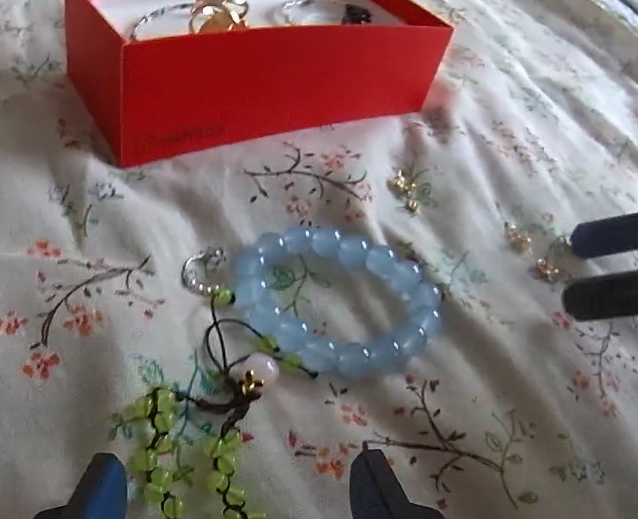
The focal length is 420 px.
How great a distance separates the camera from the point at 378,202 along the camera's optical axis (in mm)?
218

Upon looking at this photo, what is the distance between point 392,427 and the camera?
15.0 centimetres

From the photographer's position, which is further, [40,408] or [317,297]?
[317,297]

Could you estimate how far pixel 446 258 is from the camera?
0.687 ft

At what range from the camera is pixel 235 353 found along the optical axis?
15.1 centimetres

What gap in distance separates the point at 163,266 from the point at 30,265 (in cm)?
4.5

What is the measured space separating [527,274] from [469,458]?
0.10m

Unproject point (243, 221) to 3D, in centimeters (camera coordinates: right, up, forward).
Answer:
(-2.8, 1.5, 18.8)

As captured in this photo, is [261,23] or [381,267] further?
[261,23]

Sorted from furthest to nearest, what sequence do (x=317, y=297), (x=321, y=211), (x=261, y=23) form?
1. (x=261, y=23)
2. (x=321, y=211)
3. (x=317, y=297)

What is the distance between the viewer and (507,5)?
488 millimetres

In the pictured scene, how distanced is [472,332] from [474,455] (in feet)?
0.16

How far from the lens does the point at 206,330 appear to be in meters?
0.15

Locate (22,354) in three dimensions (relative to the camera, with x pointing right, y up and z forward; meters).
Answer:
(-0.086, -0.026, 0.126)

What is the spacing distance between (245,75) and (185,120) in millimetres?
31

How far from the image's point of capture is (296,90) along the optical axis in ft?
0.71

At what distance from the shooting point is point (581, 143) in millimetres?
326

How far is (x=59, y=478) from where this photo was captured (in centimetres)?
10.8

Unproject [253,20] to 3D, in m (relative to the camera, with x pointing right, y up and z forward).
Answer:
(-0.030, 0.124, 0.238)

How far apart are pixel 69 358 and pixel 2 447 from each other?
3.3cm

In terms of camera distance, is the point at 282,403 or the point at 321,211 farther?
the point at 321,211

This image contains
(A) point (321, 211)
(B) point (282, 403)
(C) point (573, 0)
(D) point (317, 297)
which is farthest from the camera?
(C) point (573, 0)

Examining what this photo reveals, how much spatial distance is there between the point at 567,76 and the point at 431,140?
0.801 ft
